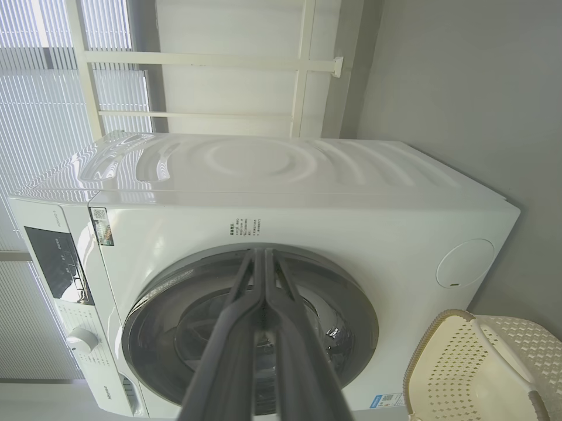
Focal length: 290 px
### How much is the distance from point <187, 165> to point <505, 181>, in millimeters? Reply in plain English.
The distance is about 599 mm.

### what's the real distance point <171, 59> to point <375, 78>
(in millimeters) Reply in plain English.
That's roughly 802 mm.

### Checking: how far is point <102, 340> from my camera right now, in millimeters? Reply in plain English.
Somewhere near 509 mm.

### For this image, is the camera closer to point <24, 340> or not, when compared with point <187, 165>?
No.

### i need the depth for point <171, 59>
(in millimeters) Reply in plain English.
About 1186 mm.

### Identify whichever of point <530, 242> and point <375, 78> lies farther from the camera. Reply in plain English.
Point <375, 78>, it's more distant.

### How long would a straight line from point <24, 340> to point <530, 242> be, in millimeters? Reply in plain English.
Around 2786 mm.

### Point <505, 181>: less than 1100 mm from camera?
Yes.

